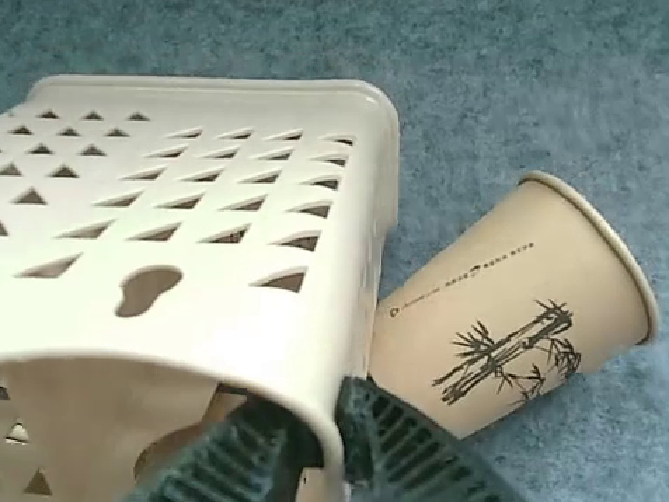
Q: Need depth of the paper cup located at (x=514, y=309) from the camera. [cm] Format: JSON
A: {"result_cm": 21.1}
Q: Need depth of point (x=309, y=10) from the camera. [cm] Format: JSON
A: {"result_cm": 30.9}
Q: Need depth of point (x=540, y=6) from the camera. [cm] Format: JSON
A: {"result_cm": 29.9}
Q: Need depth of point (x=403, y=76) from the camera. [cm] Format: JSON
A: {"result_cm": 29.6}
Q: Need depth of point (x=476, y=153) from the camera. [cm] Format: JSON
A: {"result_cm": 28.2}
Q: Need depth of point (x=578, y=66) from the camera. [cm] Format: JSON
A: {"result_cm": 28.9}
